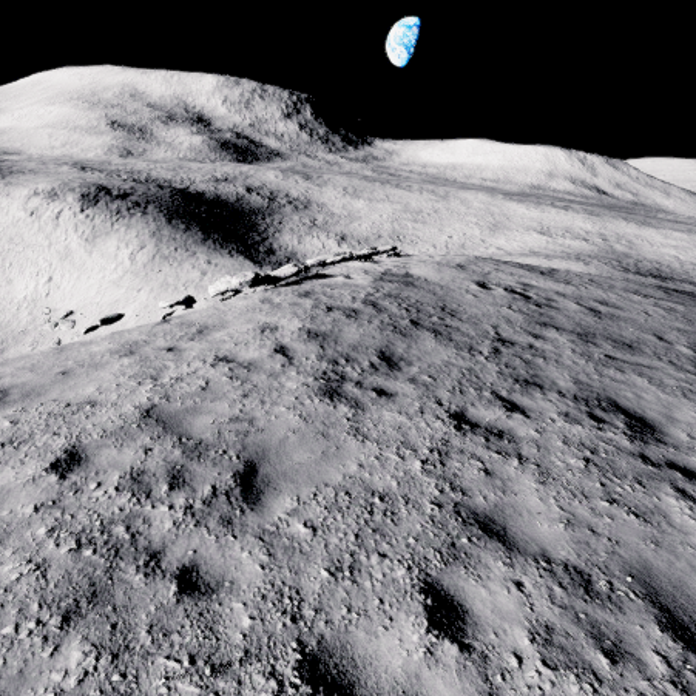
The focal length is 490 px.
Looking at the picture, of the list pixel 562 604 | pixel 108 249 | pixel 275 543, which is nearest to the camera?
pixel 562 604

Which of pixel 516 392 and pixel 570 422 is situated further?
pixel 516 392

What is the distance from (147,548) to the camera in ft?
14.5

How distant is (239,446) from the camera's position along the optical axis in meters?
5.98

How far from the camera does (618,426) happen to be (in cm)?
707

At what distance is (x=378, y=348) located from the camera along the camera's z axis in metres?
9.48

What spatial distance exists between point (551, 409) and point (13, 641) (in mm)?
6708

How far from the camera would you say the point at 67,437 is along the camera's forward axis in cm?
598

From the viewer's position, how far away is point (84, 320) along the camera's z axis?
189ft

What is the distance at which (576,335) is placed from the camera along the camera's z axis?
11.2m

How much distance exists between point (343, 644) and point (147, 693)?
128cm

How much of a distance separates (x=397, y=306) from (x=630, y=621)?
9.19 metres

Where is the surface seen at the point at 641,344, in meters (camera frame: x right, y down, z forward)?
(6.75, -0.08, 10.92)

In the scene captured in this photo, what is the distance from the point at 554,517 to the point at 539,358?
198 inches

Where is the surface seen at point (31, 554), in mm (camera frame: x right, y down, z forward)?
(-2563, 1676, 4300)

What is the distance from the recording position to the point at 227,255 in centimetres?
6932

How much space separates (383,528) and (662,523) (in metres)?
2.98

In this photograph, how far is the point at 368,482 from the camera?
5.47 m

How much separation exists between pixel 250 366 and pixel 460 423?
11.5 feet

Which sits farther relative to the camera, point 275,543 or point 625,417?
point 625,417

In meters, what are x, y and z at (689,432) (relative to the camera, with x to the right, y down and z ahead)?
(5.04, 1.25, 7.04)

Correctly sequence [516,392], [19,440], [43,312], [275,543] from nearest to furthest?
1. [275,543]
2. [19,440]
3. [516,392]
4. [43,312]

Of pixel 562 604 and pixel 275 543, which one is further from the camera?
pixel 275 543
